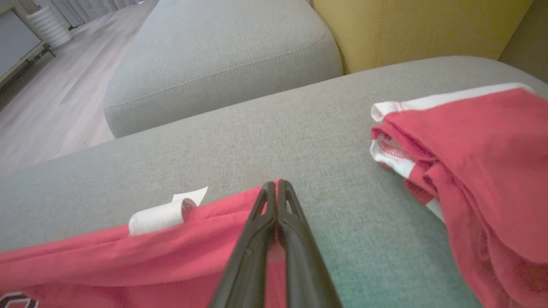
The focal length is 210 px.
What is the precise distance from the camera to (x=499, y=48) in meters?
0.379

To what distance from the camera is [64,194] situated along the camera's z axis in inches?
9.43

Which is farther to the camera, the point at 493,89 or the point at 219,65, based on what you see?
the point at 219,65

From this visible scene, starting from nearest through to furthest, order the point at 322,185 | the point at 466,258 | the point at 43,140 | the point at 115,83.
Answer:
the point at 466,258, the point at 322,185, the point at 115,83, the point at 43,140

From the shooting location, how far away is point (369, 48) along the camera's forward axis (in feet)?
1.260

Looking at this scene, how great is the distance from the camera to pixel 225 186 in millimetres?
192

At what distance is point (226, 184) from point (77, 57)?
2.694 meters

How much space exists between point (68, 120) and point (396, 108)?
1.661 meters

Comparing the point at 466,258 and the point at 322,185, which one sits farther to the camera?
the point at 322,185

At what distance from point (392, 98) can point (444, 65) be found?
0.118 m

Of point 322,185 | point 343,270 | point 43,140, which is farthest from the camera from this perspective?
point 43,140

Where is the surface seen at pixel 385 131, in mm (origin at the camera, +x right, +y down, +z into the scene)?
(74, -26, 138)

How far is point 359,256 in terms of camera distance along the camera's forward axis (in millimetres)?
139

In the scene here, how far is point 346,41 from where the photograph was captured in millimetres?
433

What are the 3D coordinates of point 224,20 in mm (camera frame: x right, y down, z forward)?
(-116, -356, 490)

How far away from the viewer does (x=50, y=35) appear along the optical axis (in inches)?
85.31

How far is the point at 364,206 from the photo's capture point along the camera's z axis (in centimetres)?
15.8

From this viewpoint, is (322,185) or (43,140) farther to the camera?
(43,140)

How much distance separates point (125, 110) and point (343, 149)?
0.467 meters

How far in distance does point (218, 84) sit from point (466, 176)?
425mm

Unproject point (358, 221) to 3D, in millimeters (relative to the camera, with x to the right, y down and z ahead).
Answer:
(62, 37, 153)

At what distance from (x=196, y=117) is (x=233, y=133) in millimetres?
92

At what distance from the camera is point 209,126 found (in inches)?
10.47
